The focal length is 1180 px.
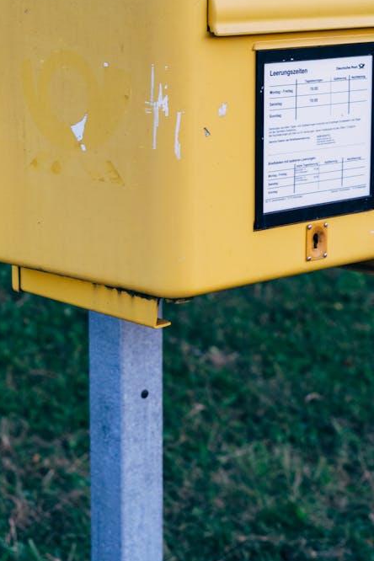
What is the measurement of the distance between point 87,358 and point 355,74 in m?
2.48

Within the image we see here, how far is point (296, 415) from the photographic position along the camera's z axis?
403cm

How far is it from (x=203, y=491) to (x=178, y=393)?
58 centimetres

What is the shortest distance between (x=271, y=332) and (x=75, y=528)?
1.50 m

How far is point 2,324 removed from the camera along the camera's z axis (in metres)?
4.46

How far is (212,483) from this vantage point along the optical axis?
3597mm

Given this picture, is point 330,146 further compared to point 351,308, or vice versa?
point 351,308

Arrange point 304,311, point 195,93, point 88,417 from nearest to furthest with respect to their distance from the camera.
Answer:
point 195,93 < point 88,417 < point 304,311

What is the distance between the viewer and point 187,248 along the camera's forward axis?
186 centimetres

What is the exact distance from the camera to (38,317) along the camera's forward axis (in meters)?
4.58

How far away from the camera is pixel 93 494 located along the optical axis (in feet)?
7.07

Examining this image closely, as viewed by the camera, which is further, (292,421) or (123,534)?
(292,421)

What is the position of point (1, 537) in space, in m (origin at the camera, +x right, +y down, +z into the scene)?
(-0.51, 0.70, 3.28)

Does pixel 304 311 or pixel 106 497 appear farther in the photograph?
pixel 304 311

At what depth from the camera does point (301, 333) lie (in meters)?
4.59

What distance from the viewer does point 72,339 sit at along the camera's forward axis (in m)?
4.38

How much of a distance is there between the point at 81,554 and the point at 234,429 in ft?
2.74

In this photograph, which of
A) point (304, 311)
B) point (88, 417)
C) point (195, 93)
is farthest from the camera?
point (304, 311)

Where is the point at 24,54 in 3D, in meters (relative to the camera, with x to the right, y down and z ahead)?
(-0.28, -0.38, 1.99)

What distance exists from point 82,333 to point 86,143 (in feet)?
8.39

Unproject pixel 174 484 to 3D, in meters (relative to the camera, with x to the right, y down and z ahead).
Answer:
(-0.04, 0.61, 3.59)

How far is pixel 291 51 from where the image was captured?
1.95 m

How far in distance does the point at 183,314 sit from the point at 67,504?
1426 mm
